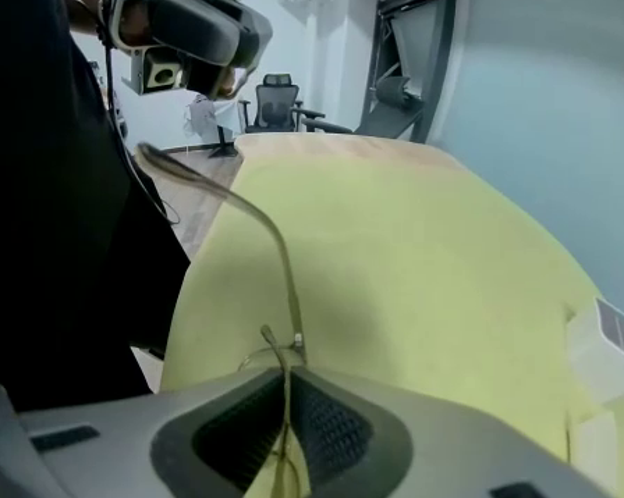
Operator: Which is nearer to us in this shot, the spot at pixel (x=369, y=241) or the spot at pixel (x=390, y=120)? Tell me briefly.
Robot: That's the spot at pixel (x=369, y=241).
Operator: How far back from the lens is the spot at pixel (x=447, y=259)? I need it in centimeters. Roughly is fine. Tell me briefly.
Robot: Its depth is about 26 cm.
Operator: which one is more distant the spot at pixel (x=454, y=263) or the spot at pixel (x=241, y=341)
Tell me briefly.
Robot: The spot at pixel (x=454, y=263) is further.
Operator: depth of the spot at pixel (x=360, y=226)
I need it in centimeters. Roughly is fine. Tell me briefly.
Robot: Depth: 29 cm.
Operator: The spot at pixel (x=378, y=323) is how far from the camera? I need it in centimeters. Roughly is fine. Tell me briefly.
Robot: Approximately 18 cm.
